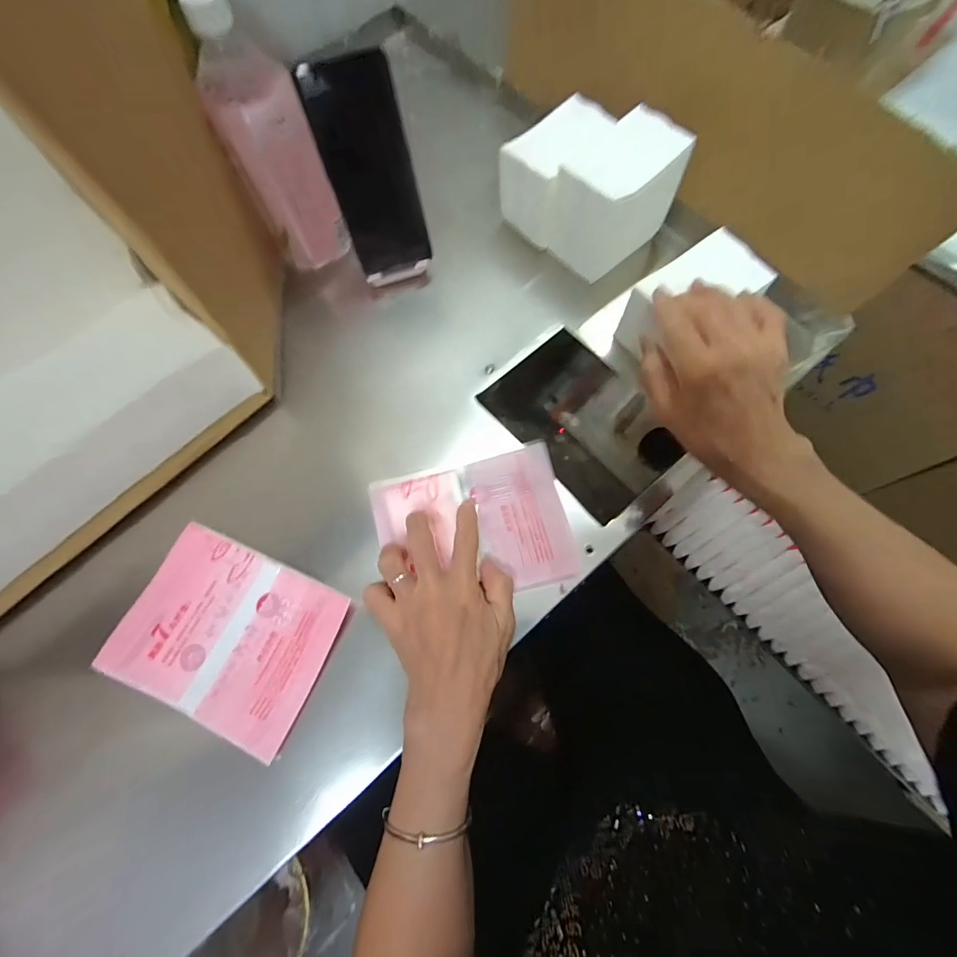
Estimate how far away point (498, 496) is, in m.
0.349
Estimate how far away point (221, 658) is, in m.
0.327
